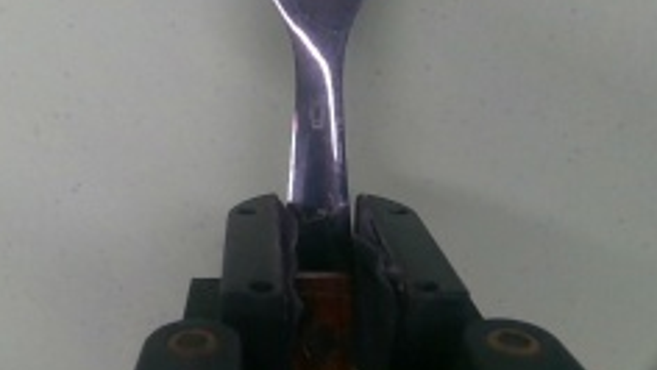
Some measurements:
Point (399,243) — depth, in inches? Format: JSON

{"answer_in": 3.4}

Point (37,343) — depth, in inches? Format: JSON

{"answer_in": 5.0}

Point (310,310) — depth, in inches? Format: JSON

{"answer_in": 3.5}

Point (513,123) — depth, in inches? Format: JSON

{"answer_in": 5.0}

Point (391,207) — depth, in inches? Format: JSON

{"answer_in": 3.8}

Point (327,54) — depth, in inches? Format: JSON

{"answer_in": 3.7}

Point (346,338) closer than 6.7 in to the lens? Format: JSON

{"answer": true}

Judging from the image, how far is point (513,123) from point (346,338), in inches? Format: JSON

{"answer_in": 2.4}

